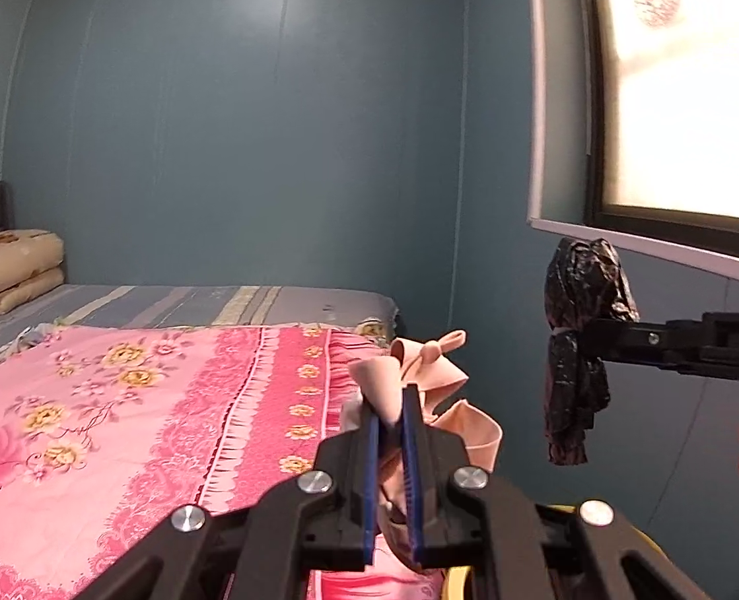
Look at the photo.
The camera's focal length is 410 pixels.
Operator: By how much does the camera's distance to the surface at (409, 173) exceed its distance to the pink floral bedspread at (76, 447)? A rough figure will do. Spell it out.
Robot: One hundred eighteen centimetres
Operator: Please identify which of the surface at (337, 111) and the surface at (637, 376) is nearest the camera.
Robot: The surface at (637, 376)
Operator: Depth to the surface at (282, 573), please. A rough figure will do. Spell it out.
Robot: Five centimetres
